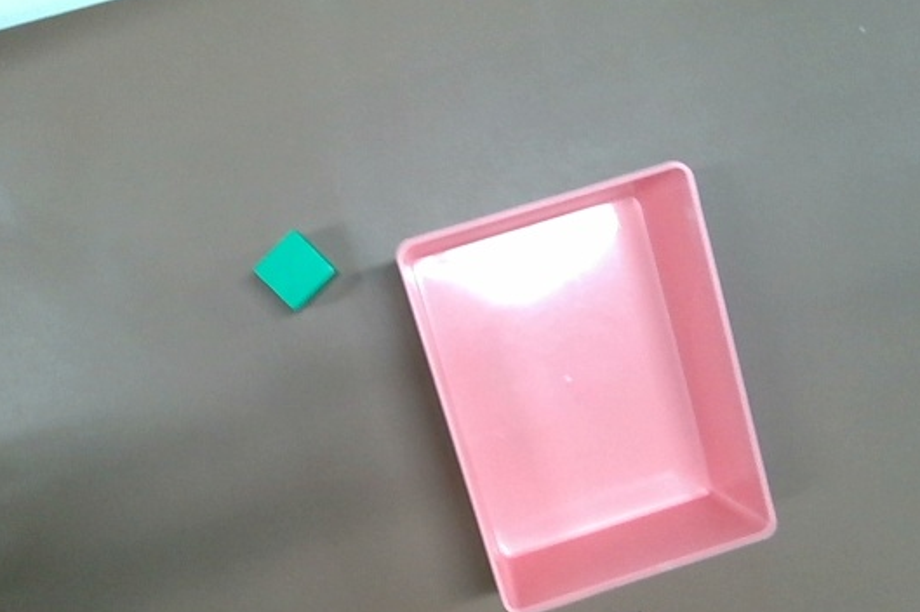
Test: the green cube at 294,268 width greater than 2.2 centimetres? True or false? true
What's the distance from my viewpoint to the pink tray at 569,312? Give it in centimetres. 63 centimetres
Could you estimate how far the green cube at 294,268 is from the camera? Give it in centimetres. 56 centimetres
